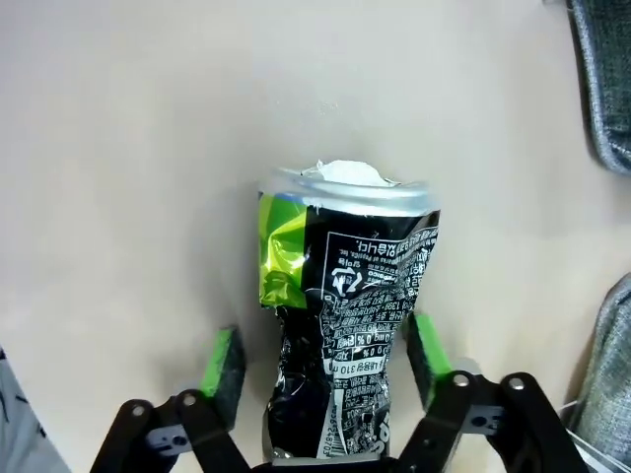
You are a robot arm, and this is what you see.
Compare the surface at (x=364, y=350) with the surface at (x=133, y=121): which one is closer to the camera?
A: the surface at (x=364, y=350)
B: the surface at (x=133, y=121)
A
Which one is less deep in the scene, the surface at (x=348, y=95) or the surface at (x=525, y=391)?
A: the surface at (x=348, y=95)
B: the surface at (x=525, y=391)
B
Estimate the distance from the camera to the surface at (x=150, y=99).
A: 6.0 cm
B: 12.4 cm
B
Find the distance between the surface at (x=454, y=125) and the camera.
A: 4.5 cm
B: 13.1 cm
C: 7.7 cm
D: 22.3 cm
B
